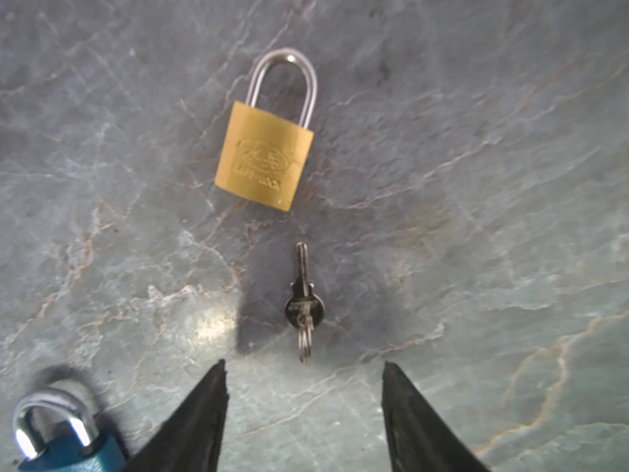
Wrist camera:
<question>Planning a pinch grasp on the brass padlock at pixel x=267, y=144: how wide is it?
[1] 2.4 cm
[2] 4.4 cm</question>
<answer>1</answer>
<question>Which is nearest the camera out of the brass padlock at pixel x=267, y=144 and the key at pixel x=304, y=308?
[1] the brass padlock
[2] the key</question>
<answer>1</answer>
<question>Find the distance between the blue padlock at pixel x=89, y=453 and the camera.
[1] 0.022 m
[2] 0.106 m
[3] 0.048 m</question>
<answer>2</answer>
